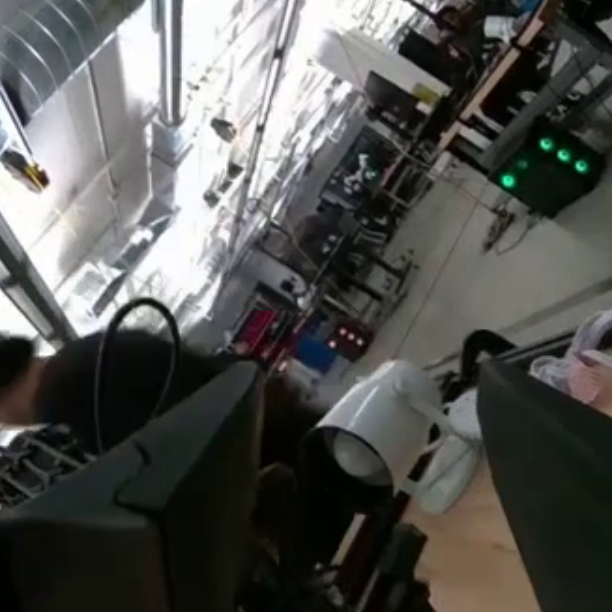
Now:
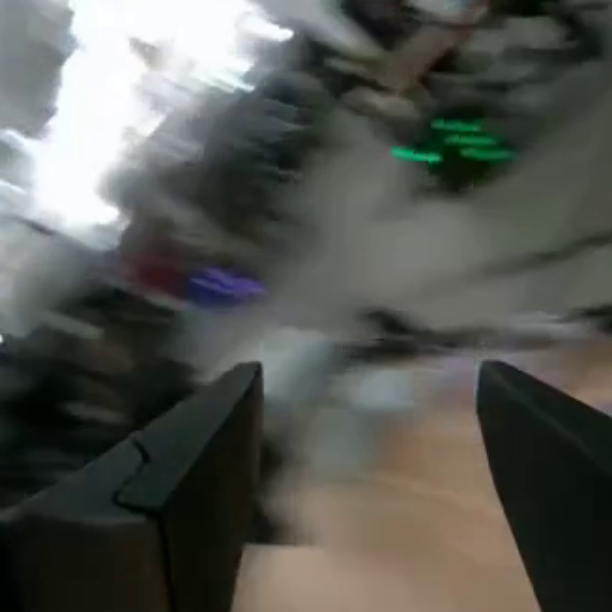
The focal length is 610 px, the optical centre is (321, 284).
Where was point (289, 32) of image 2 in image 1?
[349, 86]
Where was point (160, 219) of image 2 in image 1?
[258, 284]
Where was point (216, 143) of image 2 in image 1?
[299, 200]
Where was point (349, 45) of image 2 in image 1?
[415, 86]
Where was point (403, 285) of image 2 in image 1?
[506, 314]
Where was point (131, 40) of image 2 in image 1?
[211, 121]
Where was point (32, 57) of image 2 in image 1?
[126, 153]
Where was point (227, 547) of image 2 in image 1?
on the gripper
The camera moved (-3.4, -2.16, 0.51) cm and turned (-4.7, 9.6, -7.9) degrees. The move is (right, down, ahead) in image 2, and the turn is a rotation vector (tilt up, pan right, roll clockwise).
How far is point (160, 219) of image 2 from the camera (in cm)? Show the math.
Same point in image 1: (258, 284)
Lens distortion: small
With the camera's turn undone = (258, 284) rotated by (4.7, -9.6, 7.9) degrees = (156, 217)
Disparity in x = 156 - 160 = -4 px, too small to triangulate
Depth: about 541.4 cm
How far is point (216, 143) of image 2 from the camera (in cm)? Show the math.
Same point in image 1: (299, 200)
Lens distortion: small
With the camera's turn undone = (299, 200) rotated by (4.7, -9.6, 7.9) degrees = (210, 137)
Disparity in x = 210 - 216 = -6 px, too small to triangulate
Depth: about 533.2 cm
